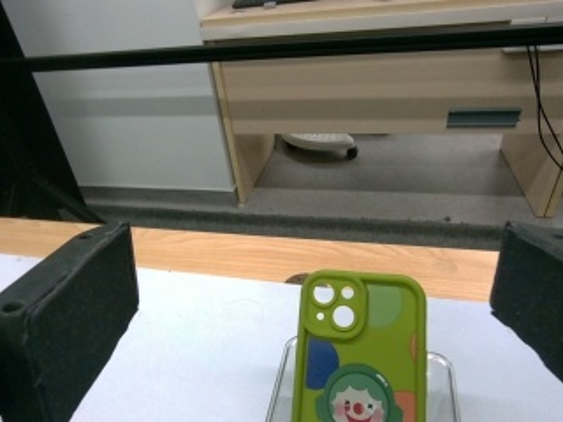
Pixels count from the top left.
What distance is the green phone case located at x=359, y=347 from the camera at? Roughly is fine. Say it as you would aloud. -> Twenty-three centimetres.
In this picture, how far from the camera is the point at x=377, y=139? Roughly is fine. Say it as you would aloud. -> Two hundred eight centimetres.
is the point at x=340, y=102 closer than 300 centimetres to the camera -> Yep.
